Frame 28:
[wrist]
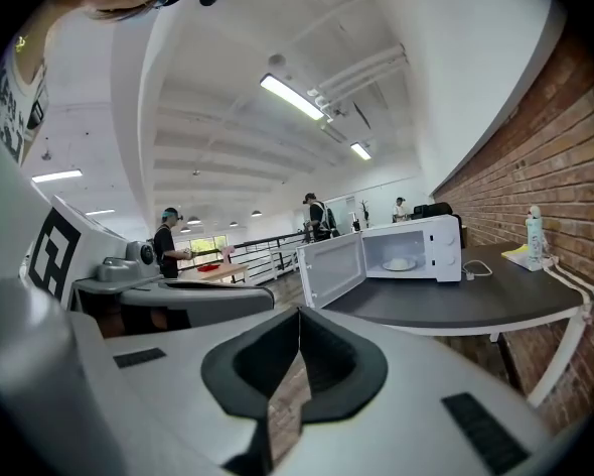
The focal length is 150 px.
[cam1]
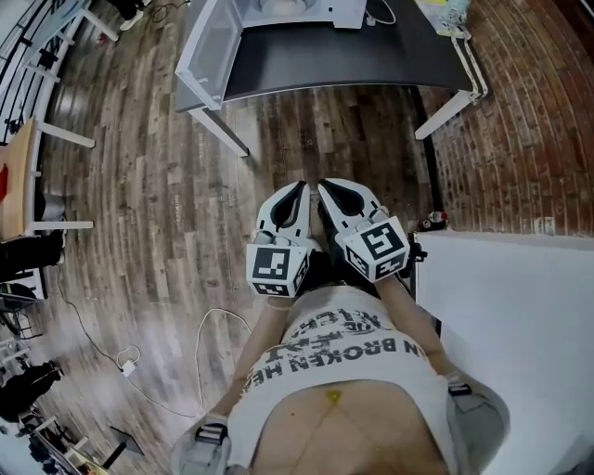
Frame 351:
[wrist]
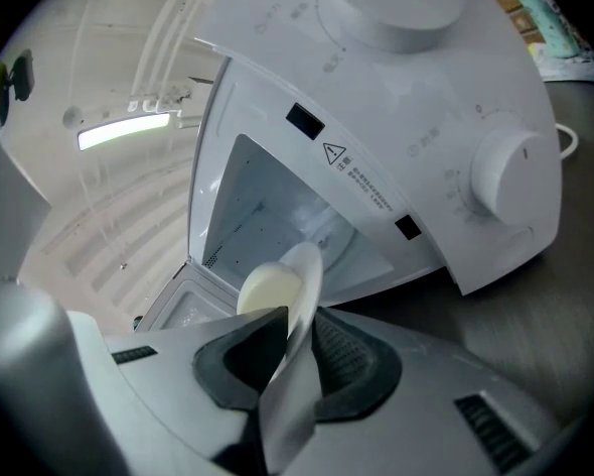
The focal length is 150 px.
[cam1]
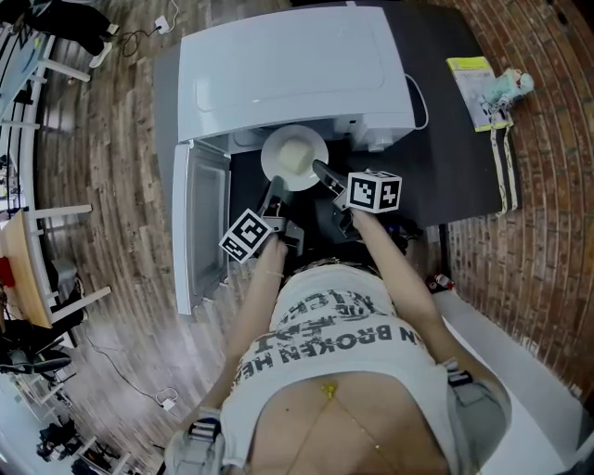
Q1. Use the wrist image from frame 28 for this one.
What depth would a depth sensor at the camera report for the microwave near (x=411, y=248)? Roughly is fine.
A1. 0.6 m

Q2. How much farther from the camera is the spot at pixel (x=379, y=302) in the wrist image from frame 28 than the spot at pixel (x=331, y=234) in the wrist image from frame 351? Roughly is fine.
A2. 0.2 m

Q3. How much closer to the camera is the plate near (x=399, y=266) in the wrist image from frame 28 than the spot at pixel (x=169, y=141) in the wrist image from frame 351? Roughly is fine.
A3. 1.5 m

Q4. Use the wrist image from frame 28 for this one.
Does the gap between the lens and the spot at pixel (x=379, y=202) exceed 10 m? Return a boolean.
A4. false

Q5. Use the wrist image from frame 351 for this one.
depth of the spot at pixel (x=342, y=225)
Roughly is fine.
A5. 0.3 m

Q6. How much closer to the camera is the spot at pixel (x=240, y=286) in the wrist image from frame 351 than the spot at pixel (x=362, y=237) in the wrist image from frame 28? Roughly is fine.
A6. 0.4 m

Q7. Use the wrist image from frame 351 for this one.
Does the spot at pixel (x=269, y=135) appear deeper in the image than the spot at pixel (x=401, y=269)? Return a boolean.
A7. false

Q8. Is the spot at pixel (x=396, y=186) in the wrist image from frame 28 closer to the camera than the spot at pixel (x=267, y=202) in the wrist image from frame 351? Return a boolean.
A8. false

